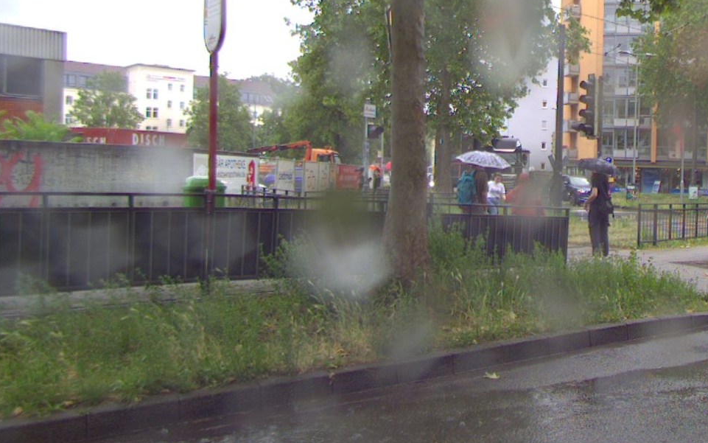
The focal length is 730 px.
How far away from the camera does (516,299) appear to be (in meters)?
7.24

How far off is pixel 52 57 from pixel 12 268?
17451mm

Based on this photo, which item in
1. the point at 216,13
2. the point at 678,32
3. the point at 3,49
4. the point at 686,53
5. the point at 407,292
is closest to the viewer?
the point at 407,292

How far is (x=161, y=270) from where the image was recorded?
299 inches

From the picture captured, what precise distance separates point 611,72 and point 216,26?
2436 inches

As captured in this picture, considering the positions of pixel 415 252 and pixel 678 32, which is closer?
pixel 415 252

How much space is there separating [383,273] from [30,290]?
285cm

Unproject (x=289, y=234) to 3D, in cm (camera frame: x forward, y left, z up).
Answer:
(825, 66, -12)

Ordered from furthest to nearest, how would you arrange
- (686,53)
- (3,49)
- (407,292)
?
(686,53)
(3,49)
(407,292)

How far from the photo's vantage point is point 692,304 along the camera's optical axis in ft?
24.5

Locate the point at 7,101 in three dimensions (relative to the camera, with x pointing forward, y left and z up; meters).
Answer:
(22.12, 9.32, 3.24)

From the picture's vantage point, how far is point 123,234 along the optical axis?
7.42 meters

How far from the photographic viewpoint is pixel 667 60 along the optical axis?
47.7 metres

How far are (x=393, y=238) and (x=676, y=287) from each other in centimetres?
375

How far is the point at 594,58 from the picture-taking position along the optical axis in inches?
2491

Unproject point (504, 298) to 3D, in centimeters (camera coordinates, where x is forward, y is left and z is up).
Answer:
(709, -149, -74)

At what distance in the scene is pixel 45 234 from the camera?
7.08m

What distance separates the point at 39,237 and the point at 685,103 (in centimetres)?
5259

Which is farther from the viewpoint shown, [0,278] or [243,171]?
[243,171]

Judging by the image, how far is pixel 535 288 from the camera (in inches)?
303

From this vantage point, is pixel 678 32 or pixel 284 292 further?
pixel 678 32

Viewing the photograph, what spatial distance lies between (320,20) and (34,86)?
31.5ft

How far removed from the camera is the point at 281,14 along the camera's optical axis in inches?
1065
